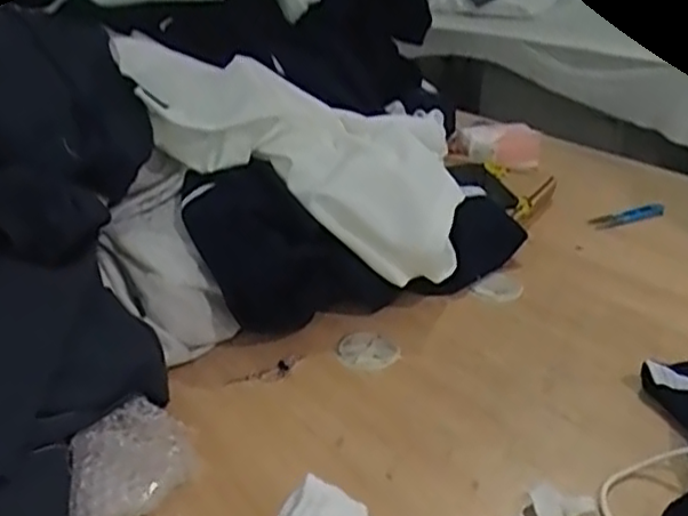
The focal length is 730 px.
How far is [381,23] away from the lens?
1.05 m

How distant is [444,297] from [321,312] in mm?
146

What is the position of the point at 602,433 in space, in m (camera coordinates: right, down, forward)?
(0.228, 0.155, 0.648)

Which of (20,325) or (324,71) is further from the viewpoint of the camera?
(324,71)

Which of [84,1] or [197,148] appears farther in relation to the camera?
[84,1]

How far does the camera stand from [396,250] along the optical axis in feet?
2.46

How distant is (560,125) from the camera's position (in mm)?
2203

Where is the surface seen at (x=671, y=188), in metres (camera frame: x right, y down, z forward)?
(0.476, -0.100, 1.067)

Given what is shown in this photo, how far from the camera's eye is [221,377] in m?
0.72

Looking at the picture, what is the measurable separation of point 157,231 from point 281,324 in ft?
0.53

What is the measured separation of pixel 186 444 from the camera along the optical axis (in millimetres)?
596

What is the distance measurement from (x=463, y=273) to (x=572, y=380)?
184mm

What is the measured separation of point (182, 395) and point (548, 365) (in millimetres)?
356

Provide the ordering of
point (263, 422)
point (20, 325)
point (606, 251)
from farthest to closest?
point (606, 251), point (20, 325), point (263, 422)

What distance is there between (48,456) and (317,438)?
215mm

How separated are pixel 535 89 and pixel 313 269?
164.9 cm

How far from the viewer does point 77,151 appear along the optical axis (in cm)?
75.8

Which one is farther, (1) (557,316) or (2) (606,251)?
(2) (606,251)

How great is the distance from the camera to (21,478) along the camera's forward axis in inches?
20.40

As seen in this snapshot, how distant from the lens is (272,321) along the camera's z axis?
0.78 m

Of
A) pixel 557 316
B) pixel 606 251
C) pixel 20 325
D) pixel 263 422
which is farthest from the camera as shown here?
pixel 606 251

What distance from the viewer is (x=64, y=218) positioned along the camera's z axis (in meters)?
0.70

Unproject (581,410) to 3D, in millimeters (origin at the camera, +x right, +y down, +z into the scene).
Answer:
(218, 140, 675)
